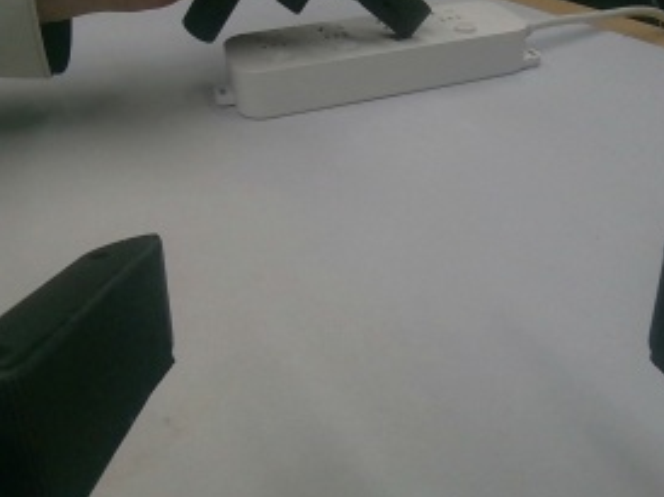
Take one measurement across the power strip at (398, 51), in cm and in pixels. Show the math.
True size: about 19.3 cm
Endpoints: (232, 79), (523, 31)
Size in pixels = sqrt((523 - 232)^2 + (79 - 31)^2) = 295 px
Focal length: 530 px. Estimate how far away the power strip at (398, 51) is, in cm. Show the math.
Distance from the camera = focal length * true size / size in pixels = 530 * 19.3 / 295 = 34.7 cm
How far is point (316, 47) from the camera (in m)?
0.333
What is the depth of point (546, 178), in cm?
26.8
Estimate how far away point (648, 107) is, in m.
0.326
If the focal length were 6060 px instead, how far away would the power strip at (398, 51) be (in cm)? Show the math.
Distance from the camera = focal length * true size / size in pixels = 6060 * 19.3 / 295 = 396.5 cm
